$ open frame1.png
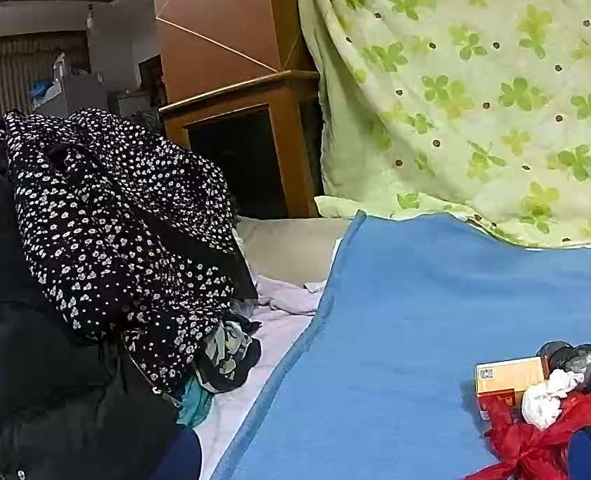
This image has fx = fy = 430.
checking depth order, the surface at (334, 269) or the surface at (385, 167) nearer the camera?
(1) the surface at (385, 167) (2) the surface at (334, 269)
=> 2
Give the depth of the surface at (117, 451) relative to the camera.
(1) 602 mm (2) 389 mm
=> 2
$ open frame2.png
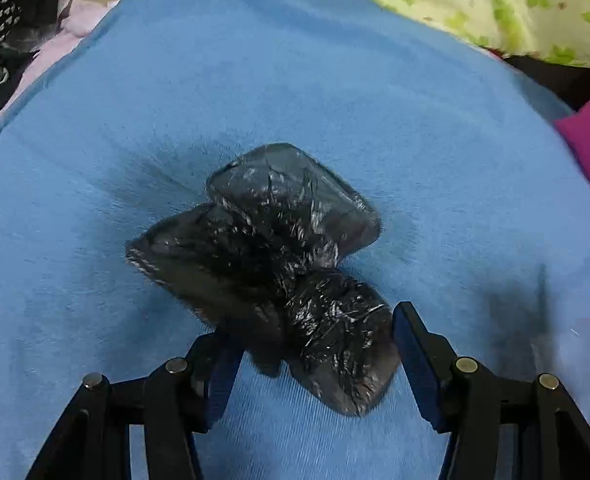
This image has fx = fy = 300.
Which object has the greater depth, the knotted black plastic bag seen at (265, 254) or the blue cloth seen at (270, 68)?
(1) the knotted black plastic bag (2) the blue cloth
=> 2
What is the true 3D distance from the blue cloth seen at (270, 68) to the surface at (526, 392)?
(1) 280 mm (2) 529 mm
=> 1
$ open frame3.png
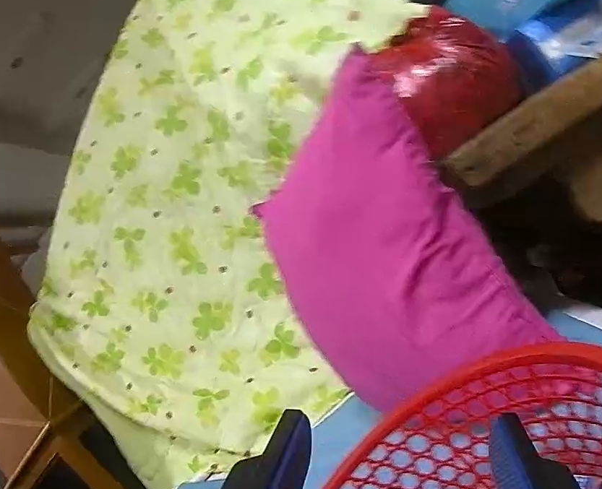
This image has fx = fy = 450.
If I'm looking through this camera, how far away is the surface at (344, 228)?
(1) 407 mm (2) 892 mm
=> 1
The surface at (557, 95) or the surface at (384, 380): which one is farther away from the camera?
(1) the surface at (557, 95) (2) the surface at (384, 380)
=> 2
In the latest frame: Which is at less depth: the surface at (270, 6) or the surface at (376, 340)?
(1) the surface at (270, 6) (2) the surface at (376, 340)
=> 2
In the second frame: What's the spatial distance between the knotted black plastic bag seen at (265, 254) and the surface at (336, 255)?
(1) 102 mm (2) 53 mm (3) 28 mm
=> 3
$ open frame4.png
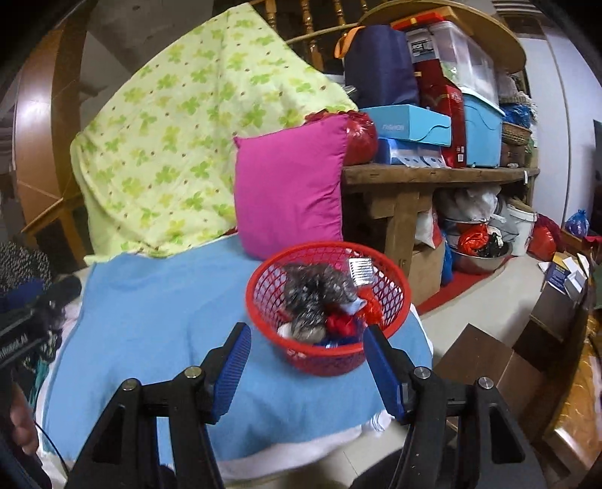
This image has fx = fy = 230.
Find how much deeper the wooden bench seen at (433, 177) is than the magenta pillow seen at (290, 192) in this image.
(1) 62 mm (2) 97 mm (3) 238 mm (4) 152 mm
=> 2
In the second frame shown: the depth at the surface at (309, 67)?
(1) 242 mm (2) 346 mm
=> 1
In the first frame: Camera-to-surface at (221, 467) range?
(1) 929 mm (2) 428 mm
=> 2
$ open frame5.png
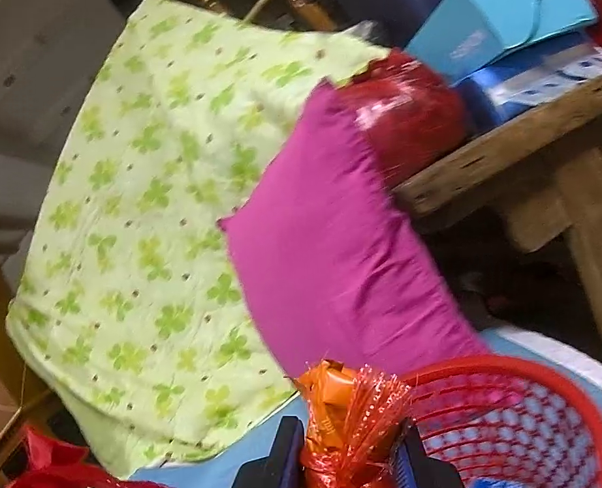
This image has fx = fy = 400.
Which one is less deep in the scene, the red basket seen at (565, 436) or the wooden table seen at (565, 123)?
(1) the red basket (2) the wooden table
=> 1
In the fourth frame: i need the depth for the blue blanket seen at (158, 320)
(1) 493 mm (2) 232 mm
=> 1
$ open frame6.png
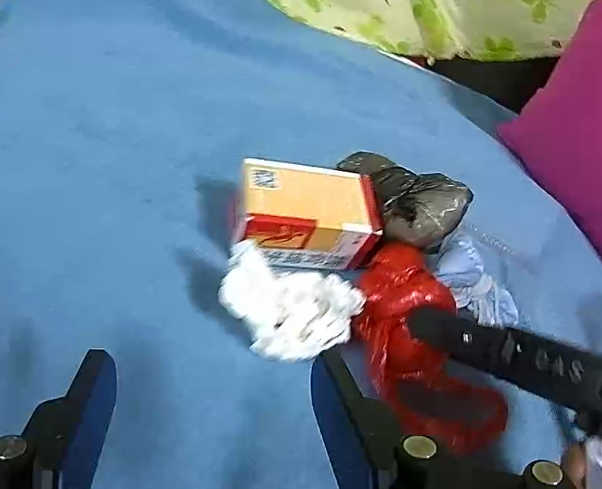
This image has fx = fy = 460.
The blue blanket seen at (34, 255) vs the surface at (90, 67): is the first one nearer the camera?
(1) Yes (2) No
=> 1
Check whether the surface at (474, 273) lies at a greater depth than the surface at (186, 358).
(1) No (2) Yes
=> 2
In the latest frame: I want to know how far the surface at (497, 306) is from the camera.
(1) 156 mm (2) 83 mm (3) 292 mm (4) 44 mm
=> 3
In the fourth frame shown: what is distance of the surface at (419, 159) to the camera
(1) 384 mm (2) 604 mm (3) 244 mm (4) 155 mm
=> 2
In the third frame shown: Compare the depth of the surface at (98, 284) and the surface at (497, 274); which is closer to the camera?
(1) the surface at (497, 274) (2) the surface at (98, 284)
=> 1
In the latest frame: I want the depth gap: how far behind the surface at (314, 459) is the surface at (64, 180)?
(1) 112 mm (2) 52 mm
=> 2
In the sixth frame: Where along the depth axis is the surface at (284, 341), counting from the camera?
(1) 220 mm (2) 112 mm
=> 1
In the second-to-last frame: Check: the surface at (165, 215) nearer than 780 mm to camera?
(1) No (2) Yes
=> 1
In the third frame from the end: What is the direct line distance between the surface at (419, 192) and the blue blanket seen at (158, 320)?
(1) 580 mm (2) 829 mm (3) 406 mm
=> 2
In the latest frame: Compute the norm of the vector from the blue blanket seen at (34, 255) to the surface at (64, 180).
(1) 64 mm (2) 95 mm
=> 1
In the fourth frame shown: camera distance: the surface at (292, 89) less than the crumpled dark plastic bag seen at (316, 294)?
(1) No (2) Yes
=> 1
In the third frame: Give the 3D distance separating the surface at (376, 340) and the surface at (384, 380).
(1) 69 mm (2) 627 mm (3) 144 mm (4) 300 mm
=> 1
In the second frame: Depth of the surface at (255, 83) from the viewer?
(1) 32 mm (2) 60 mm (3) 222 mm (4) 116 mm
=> 3
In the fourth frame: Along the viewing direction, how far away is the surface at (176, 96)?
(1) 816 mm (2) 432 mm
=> 1
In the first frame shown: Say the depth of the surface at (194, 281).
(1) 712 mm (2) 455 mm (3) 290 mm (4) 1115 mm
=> 1
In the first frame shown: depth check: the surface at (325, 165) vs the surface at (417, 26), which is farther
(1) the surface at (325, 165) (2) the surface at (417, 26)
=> 1
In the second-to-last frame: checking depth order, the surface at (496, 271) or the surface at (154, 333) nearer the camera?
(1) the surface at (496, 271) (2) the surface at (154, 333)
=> 1
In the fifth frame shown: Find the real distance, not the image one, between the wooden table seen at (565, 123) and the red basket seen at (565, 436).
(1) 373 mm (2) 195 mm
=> 1
